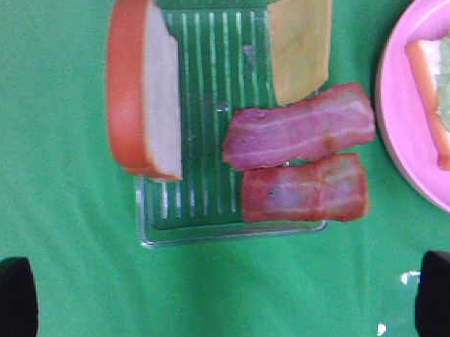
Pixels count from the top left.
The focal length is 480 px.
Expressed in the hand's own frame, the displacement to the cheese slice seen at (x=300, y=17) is 2 inches to the right, 2 inches up and 10 inches forward.
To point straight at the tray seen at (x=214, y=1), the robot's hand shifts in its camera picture up.
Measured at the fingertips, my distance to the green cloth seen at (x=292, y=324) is 11 inches.
